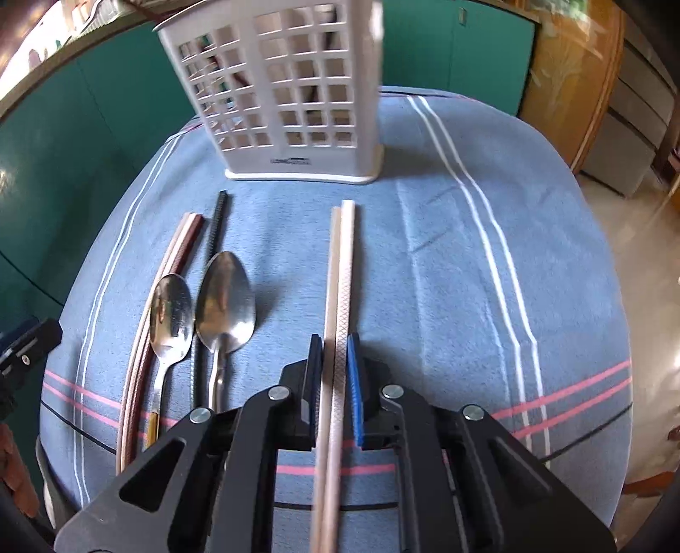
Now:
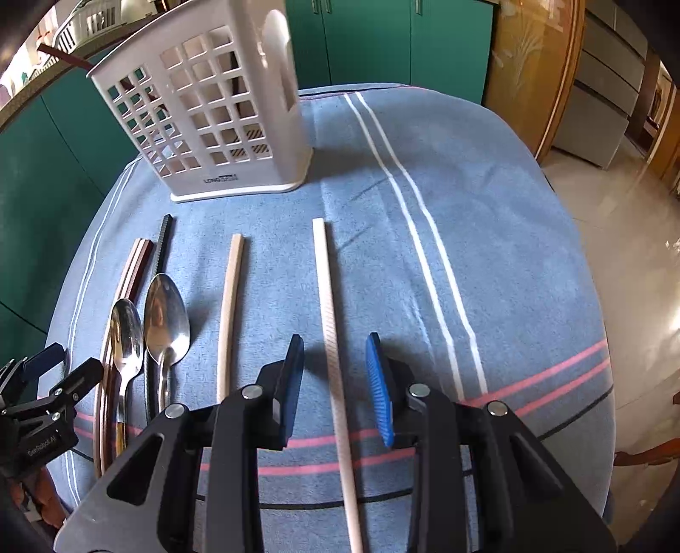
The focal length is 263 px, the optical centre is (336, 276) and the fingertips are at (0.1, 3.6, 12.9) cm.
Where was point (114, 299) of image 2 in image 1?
[157, 273]
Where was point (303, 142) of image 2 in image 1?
[376, 137]
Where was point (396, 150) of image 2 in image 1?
[463, 160]
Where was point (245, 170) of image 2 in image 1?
[321, 156]
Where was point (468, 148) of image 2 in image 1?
[526, 167]
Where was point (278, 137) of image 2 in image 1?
[365, 127]
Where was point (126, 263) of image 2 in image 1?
[173, 236]
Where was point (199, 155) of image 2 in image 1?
[273, 133]
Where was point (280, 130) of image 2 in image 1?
[368, 121]
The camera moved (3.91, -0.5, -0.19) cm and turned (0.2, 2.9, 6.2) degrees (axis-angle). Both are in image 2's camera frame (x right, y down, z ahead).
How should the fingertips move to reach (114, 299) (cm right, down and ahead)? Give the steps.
Match in image 1: (157, 273)
Lens distortion: too large to triangulate
Depth ≈ 15.9 cm
Right of the camera ≈ -18.5 cm
Down from the camera ≈ 1.9 cm
From the fingertips = (right, down, depth) - fingertips = (-18.5, 1.9, 15.9) - (0.1, 3.6, 12.9) = (-18.6, -1.7, 3.0) cm
Would the fingertips close on that exact spot? no
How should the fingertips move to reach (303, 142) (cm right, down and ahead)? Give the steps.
Match in image 1: (376, 137)
Lens distortion: too large to triangulate
Depth ≈ 19.1 cm
Right of the camera ≈ -2.6 cm
Down from the camera ≈ -10.7 cm
From the fingertips = (right, down, depth) - fingertips = (-2.6, -10.7, 19.1) - (0.1, 3.6, 12.9) = (-2.7, -14.3, 6.2) cm
Would the fingertips close on that exact spot? no
